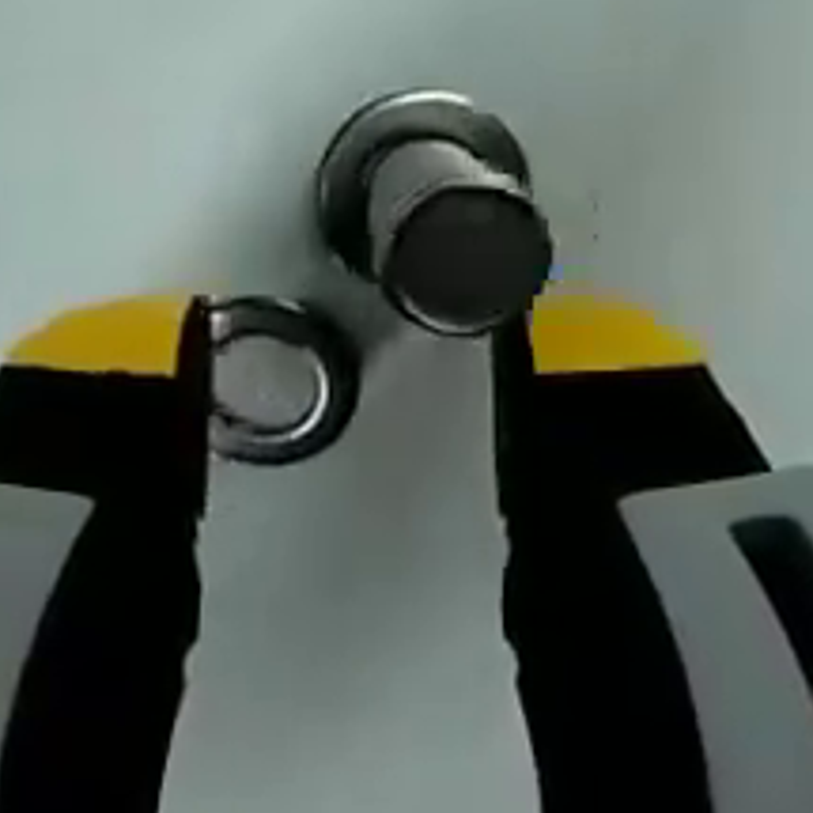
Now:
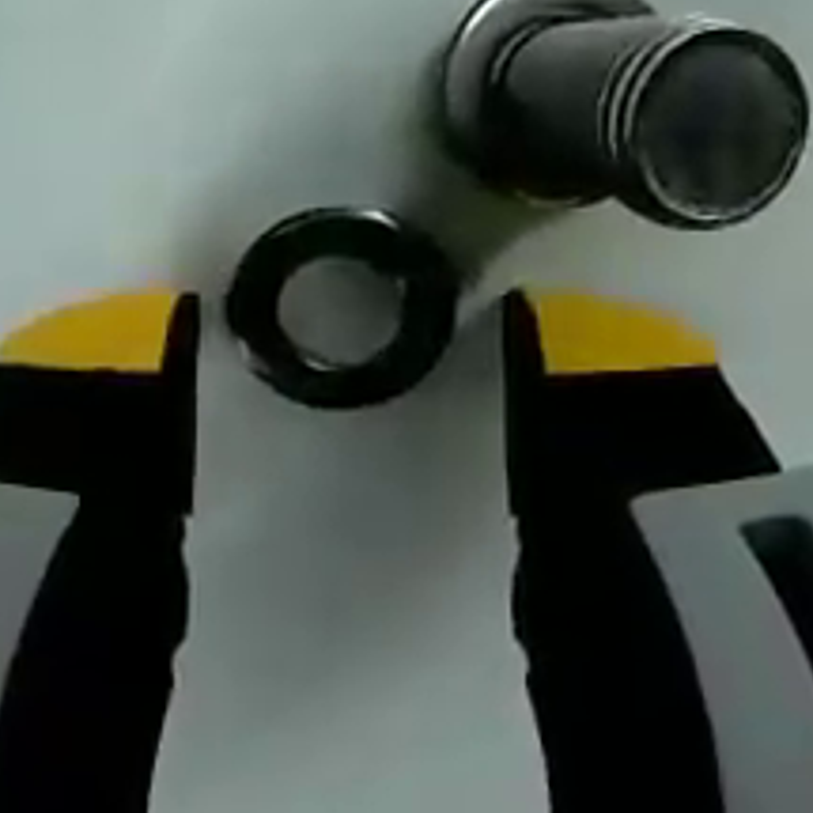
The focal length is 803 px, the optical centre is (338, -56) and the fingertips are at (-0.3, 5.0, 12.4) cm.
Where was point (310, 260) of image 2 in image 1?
[235, 339]
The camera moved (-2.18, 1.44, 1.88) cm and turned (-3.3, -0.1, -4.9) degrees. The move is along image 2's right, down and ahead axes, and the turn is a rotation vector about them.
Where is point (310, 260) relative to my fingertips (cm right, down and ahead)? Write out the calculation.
In image 1: (235, 339)
Lens distortion: too large to triangulate
Depth by eye: about 12.2 cm
Right of the camera: about -0.5 cm
Down from the camera: about 5.1 cm
From the fingertips = (right, down, depth) - fingertips = (-0.5, 5.1, 12.2) - (-0.3, 5.0, 12.4) = (-0.2, 0.1, -0.2) cm
Between the fingers? yes
